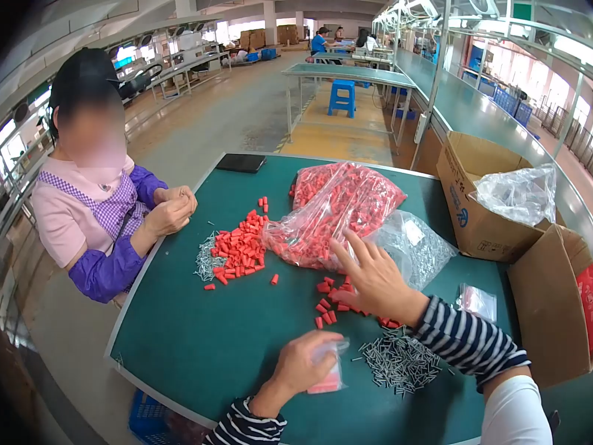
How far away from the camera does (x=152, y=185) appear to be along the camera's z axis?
0.606 m

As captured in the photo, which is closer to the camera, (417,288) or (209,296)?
(417,288)

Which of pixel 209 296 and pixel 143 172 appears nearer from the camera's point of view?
pixel 209 296

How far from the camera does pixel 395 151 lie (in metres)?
2.004

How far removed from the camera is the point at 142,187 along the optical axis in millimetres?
606

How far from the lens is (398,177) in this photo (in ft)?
2.197

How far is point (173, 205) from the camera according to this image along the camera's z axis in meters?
0.435

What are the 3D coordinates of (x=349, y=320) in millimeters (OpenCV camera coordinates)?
(100, 186, 397)

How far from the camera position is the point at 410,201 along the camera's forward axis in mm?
591

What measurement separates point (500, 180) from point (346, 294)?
0.441 m

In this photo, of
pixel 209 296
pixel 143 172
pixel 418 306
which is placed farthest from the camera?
pixel 143 172

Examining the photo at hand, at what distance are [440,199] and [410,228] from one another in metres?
0.255

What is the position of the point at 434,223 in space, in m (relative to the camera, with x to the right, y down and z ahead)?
(0.372, 0.000, 0.536)

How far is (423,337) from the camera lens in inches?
9.99

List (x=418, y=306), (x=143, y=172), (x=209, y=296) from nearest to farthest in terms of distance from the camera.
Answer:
(x=418, y=306) → (x=209, y=296) → (x=143, y=172)

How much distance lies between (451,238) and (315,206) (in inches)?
14.60

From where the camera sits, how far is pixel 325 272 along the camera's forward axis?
0.463 m

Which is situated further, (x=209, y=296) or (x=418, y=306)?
(x=209, y=296)

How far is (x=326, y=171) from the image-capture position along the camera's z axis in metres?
0.609

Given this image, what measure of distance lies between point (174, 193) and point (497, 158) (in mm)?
1055

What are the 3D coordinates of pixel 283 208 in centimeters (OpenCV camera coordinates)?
(-3.5, -3.7, 59.5)

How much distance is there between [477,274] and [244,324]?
0.555 metres

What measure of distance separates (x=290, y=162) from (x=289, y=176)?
6.9 cm
